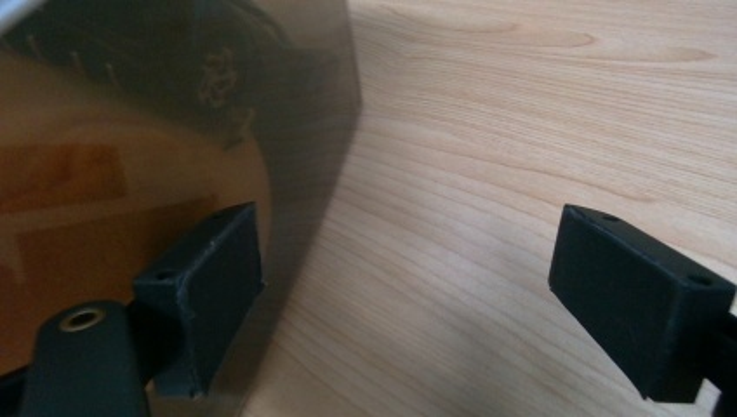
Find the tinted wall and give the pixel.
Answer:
(298,113)

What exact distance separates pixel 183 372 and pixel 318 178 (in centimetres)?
12.2

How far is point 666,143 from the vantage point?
155mm

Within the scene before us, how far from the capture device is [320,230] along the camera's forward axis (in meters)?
0.17

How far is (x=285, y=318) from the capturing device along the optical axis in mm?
146

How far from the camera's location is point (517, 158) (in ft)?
0.55

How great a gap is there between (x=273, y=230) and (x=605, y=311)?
126 millimetres

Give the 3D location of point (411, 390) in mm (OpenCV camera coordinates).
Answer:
(14, 59, 123)

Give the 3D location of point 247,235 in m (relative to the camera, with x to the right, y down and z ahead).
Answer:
(-0.029, 0.007, 0.091)

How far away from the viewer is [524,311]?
0.424 feet

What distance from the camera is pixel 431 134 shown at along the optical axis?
7.27 inches

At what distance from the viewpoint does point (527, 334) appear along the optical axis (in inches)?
4.91

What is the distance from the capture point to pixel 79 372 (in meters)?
0.05

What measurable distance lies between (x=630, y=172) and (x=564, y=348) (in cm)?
7.9

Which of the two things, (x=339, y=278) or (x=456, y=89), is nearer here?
(x=339, y=278)

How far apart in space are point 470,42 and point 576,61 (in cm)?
5.9

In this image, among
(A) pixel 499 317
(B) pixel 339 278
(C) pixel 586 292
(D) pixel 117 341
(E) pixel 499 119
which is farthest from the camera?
(E) pixel 499 119

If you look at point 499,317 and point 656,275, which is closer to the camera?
point 656,275
